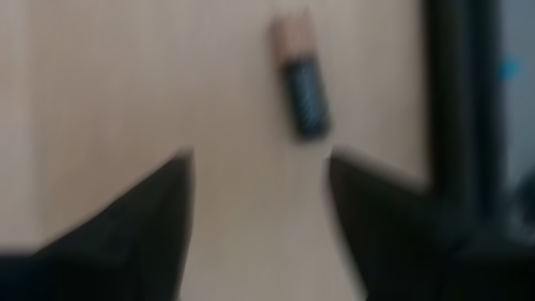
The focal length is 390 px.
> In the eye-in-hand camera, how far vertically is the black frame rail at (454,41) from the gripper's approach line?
Around 25 mm up, I think.
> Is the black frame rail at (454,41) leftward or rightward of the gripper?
My answer: right.
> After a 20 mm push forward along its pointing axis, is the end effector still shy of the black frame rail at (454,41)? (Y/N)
Y
